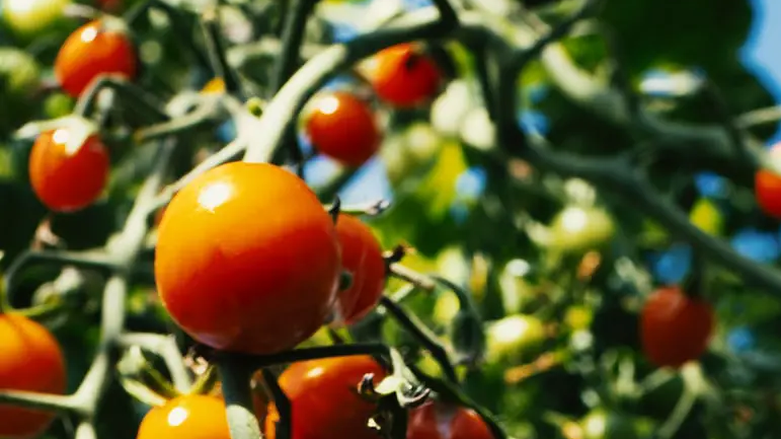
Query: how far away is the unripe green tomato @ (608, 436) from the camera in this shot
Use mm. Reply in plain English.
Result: Somewhere near 473mm.
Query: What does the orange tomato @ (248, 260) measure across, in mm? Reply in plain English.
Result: About 27mm across.
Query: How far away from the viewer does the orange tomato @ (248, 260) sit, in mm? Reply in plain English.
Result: The orange tomato @ (248, 260) sits about 257mm away.
